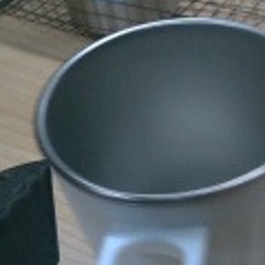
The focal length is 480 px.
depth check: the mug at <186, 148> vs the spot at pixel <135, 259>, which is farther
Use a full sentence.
Looking at the mug at <186, 148> and the spot at pixel <135, 259>, the one further back is the mug at <186, 148>.

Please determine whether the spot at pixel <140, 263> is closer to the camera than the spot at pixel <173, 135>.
yes

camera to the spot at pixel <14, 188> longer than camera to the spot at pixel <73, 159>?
no

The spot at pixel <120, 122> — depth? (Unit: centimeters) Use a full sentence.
The camera's distance to the spot at pixel <120, 122> comes out to 19.4 cm.

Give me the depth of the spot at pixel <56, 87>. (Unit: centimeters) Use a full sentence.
The spot at pixel <56, 87> sits 16.6 cm from the camera.

